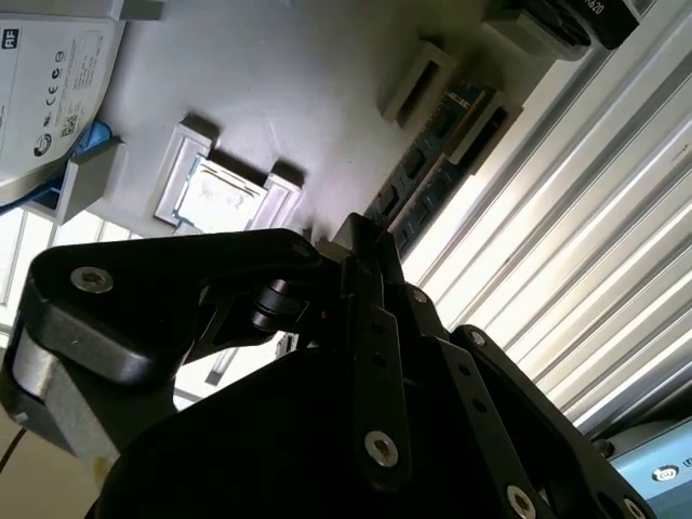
What's the distance to the spot at (87, 93) from the camera position? Tell me briefly.
The spot at (87, 93) lies at roughly 0.174m from the camera.
depth from camera for the spot at (502, 39)
Answer in a sentence.
Looking through the camera, the spot at (502, 39) is about 0.187m away.
which one closer to camera, the spot at (128, 221) or the spot at (172, 39)? Answer in a sentence.
Of the spot at (128, 221) and the spot at (172, 39), the one in front from the camera's view is the spot at (172, 39).
For the log: distance between the spot at (110, 47) and the spot at (172, 39)? Answer in a sentence.
Going straight from the spot at (110, 47) to the spot at (172, 39) covers 0.025m.
What's the camera depth reading for the spot at (110, 47)? Tell me briefly.
The spot at (110, 47) lies at roughly 0.174m from the camera.
